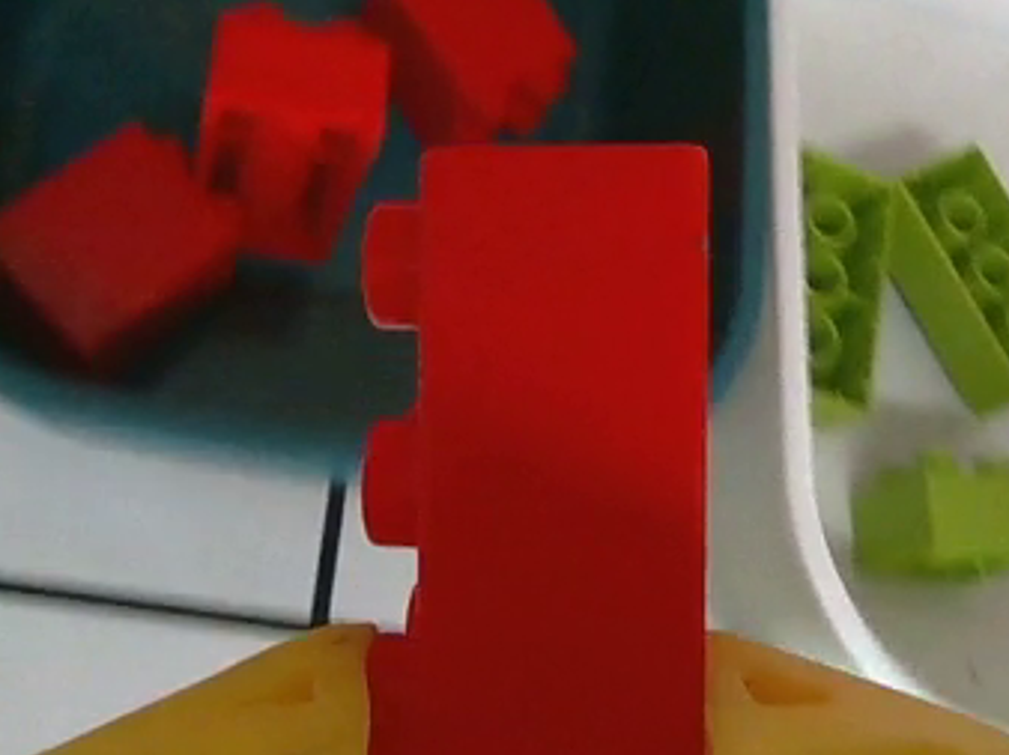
- To set a cup down as far from the red lego at pixel <97, 258> as possible, which side of the image should it go on, right or left?
- Right
- Tapping the red lego at pixel <97, 258> on its left edge sends it which way, toward the centre or away from the centre of the image?
- Toward the centre
